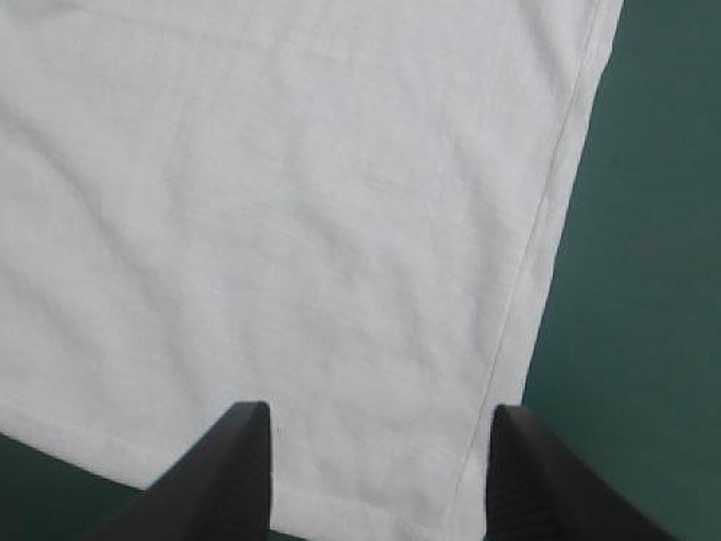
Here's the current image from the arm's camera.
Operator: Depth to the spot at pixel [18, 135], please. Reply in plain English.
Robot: Seen from the camera, the spot at pixel [18, 135] lies at a depth of 34.8 centimetres.
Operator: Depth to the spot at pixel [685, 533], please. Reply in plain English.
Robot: Seen from the camera, the spot at pixel [685, 533] lies at a depth of 27.0 centimetres.
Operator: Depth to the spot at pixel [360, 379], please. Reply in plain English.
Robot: Seen from the camera, the spot at pixel [360, 379] lies at a depth of 29.6 centimetres.
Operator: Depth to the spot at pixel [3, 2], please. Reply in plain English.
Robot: Seen from the camera, the spot at pixel [3, 2] lies at a depth of 36.1 centimetres.
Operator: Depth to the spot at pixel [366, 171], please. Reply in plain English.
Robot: Seen from the camera, the spot at pixel [366, 171] lies at a depth of 30.6 centimetres.
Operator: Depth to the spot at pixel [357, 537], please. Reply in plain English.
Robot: Seen from the camera, the spot at pixel [357, 537] lies at a depth of 29.1 centimetres.
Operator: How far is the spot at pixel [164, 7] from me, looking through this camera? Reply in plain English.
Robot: Relative to the camera, the spot at pixel [164, 7] sits at a depth of 34.2 centimetres.
